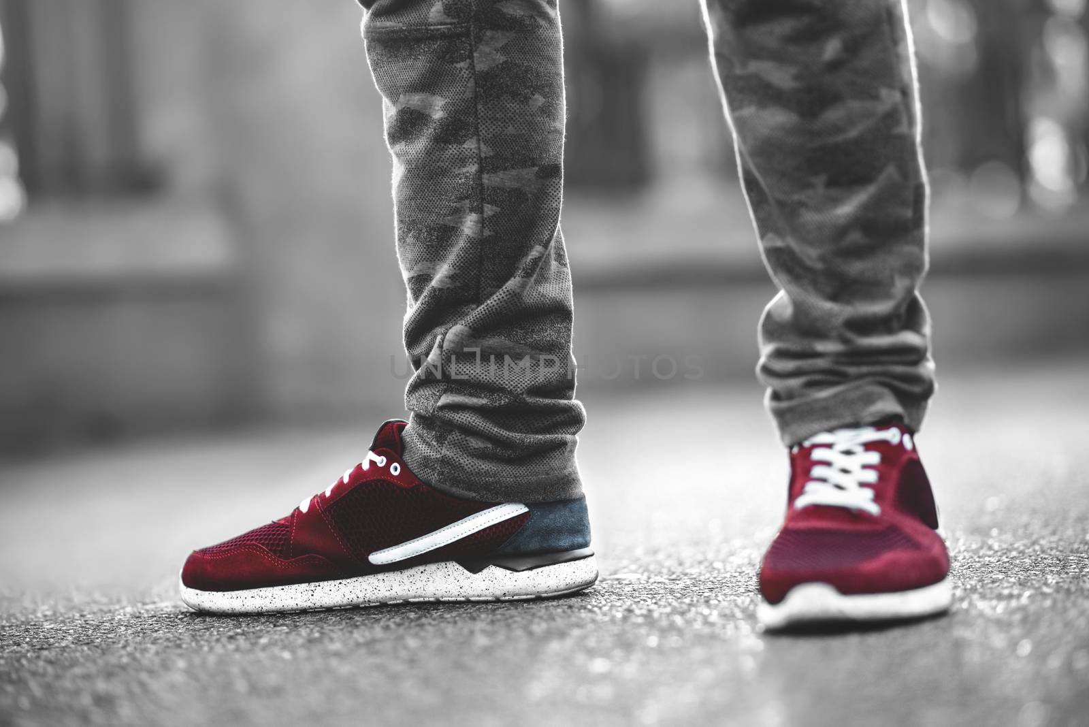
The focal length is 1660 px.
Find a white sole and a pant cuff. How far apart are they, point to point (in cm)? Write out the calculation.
White sole: at (403, 588), depth ≈ 120.3 cm
Pant cuff: at (488, 474), depth ≈ 118.3 cm
Offset in the image plane ≈ 10.4 cm
Depth offset = 120.3 − 118.3 = 2.0 cm
Straight-line distance = √(offset in the image plane² + depth offset²) = √(10.4² + 2.0²) = 10.6 cm
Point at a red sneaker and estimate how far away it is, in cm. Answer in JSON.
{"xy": [393, 547], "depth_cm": 119.3}
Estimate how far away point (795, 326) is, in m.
1.131
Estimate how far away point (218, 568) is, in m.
1.223
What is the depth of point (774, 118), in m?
1.125
